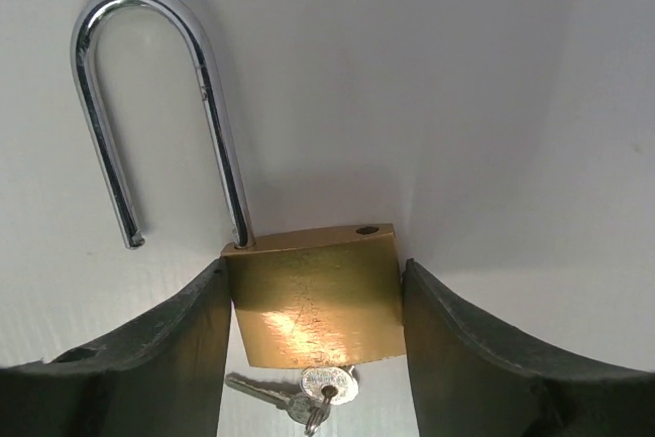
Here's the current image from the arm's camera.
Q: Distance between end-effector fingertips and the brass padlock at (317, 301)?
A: 1.1 cm.
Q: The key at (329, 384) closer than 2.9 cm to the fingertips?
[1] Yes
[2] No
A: 2
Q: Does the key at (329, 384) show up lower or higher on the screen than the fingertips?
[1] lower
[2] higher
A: 1
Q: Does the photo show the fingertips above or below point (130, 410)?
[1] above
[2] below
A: 1
